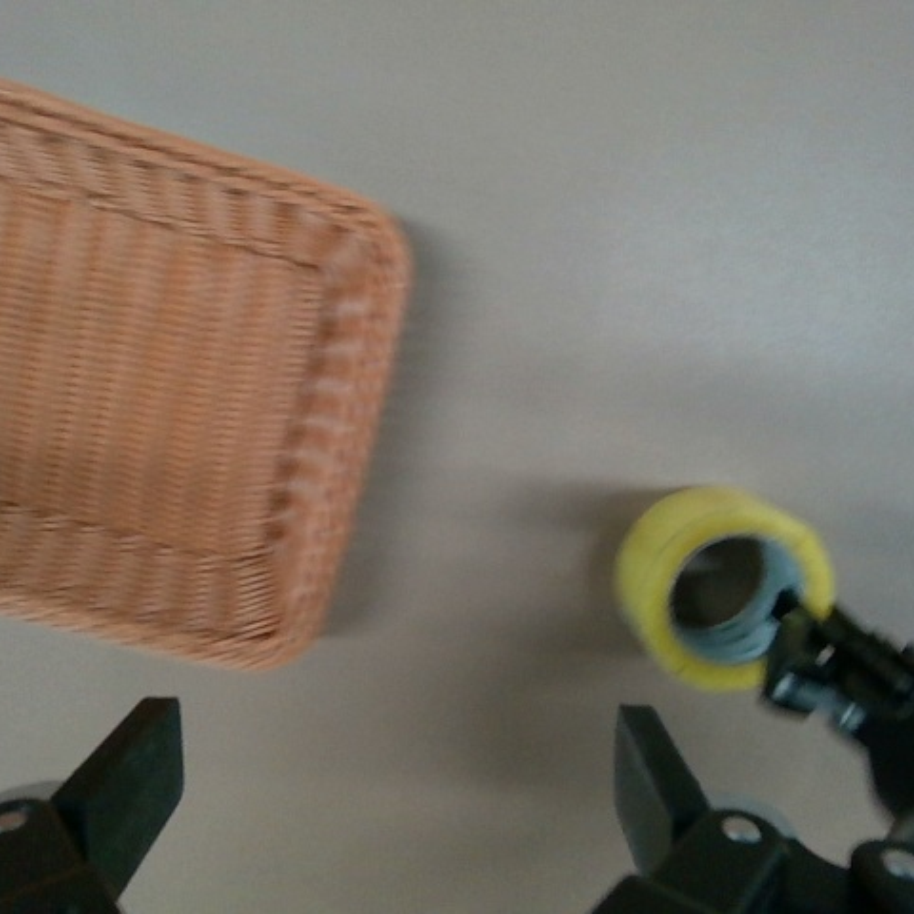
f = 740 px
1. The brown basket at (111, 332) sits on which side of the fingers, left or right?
left
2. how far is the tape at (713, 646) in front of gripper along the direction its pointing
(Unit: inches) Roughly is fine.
10 inches
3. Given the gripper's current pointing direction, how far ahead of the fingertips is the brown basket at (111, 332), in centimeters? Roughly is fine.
24 centimeters
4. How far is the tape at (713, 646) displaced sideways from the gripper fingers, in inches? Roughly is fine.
right by 7 inches
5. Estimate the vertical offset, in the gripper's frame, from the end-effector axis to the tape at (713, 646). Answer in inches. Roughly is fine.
down by 3 inches
